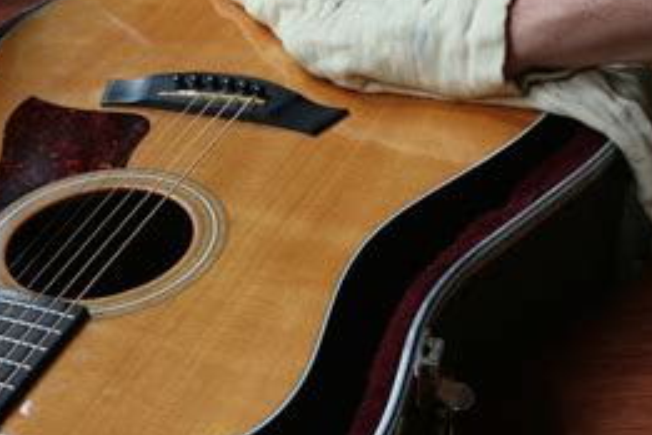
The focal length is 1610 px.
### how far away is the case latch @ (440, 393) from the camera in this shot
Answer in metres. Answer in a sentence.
In this image, the depth of the case latch @ (440, 393) is roughly 0.956 m.

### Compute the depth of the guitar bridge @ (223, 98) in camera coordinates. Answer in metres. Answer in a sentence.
Relative to the camera, the guitar bridge @ (223, 98) sits at a depth of 1.120 m.

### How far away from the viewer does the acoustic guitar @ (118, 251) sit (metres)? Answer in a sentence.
Seen from the camera, the acoustic guitar @ (118, 251) lies at a depth of 1.014 m.

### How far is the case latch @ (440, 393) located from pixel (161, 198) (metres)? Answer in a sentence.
The actual distance between the case latch @ (440, 393) and pixel (161, 198) is close to 0.225 m.

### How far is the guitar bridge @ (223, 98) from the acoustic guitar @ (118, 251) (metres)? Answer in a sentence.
In the real scene, the guitar bridge @ (223, 98) and the acoustic guitar @ (118, 251) are separated by 0.162 m, point to point.

